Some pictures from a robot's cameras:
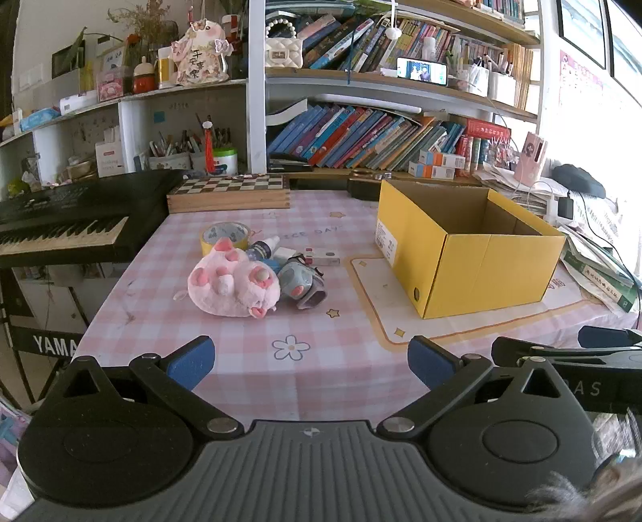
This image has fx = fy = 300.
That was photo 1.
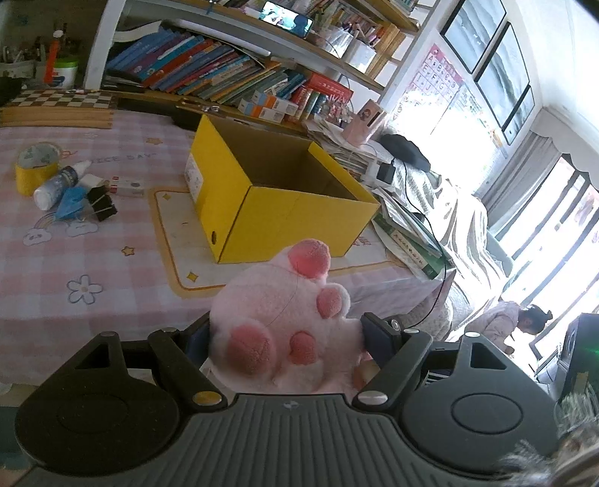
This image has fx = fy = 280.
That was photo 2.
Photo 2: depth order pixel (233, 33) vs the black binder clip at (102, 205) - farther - pixel (233, 33)
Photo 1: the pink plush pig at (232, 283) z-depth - 31.9cm
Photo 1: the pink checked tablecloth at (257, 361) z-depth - 29.5cm
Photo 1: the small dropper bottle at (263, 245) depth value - 44.3cm
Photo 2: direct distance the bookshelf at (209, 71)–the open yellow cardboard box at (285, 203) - 62.7cm
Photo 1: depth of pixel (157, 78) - 64.0cm
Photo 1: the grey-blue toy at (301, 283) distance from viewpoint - 34.0cm
